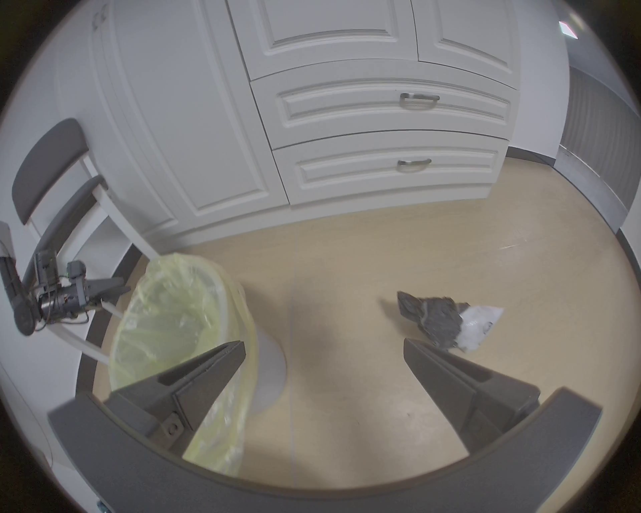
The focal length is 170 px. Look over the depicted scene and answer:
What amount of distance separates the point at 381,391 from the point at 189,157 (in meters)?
0.738

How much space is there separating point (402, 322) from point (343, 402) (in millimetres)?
198

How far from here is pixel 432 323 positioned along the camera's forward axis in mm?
227

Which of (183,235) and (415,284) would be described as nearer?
(415,284)

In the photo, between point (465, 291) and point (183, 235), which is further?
point (183, 235)

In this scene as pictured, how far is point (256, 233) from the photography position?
0.621 meters

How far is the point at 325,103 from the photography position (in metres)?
0.321

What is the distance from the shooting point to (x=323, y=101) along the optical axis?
1.041 ft

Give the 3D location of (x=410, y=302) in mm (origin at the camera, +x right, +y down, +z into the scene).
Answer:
(152, 78, 267)

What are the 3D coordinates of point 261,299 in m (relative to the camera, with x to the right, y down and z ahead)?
(-0.157, 0.112, 0.435)

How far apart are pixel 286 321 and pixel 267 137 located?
0.462 meters

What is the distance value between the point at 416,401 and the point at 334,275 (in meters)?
0.332

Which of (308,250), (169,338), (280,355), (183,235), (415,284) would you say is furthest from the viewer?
(183,235)

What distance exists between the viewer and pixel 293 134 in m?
0.378

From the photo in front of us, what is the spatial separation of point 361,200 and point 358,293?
1.041 ft

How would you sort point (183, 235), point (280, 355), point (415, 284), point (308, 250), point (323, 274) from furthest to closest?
point (183, 235) → point (308, 250) → point (323, 274) → point (415, 284) → point (280, 355)

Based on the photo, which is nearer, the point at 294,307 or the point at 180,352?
the point at 180,352

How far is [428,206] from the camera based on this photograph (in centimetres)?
54.9

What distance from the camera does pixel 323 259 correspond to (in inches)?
19.07

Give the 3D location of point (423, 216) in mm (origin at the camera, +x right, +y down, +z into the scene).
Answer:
(343, -133, 520)

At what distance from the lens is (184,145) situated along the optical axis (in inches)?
13.86

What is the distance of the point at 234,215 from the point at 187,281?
42.1 cm

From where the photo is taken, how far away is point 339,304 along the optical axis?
0.388m
